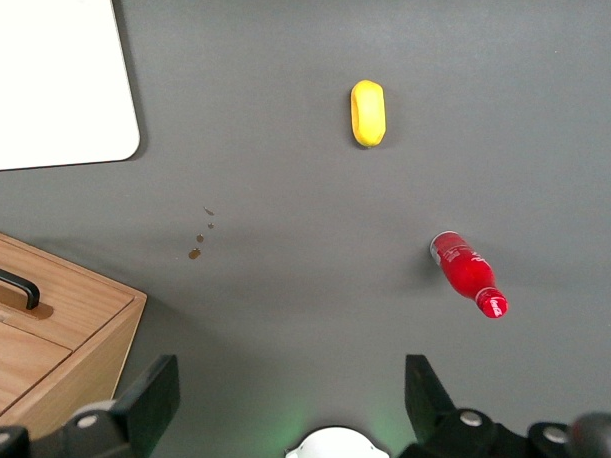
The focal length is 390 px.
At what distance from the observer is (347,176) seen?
0.55 metres

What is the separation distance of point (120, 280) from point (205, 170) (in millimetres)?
234

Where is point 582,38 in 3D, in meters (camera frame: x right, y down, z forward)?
(0.355, -0.244, 0.484)

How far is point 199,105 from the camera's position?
1.754 ft

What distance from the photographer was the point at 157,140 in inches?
21.73

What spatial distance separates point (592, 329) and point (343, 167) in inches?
18.73

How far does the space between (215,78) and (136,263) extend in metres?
0.31

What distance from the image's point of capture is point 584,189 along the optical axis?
538mm

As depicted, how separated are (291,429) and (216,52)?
2.057 feet

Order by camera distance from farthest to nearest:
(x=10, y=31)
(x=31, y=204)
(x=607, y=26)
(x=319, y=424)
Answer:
1. (x=319, y=424)
2. (x=31, y=204)
3. (x=10, y=31)
4. (x=607, y=26)

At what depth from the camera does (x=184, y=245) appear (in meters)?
0.60

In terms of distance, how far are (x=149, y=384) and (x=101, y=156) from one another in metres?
0.53

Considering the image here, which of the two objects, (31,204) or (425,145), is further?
(31,204)

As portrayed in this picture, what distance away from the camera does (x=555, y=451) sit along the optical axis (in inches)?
3.30

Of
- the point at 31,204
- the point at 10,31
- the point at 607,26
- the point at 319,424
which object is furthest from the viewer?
the point at 319,424

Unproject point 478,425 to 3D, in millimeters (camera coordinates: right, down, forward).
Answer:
(41, 47, 91)

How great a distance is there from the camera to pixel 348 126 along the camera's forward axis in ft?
1.75

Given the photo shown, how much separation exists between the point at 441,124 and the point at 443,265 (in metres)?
0.19

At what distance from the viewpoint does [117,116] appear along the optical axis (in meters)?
0.54

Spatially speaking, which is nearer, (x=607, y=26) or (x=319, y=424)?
(x=607, y=26)

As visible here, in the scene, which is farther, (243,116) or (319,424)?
(319,424)

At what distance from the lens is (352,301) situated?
0.61 m

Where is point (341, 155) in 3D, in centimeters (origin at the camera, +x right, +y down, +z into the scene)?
(5.1, -10.4, 54.3)
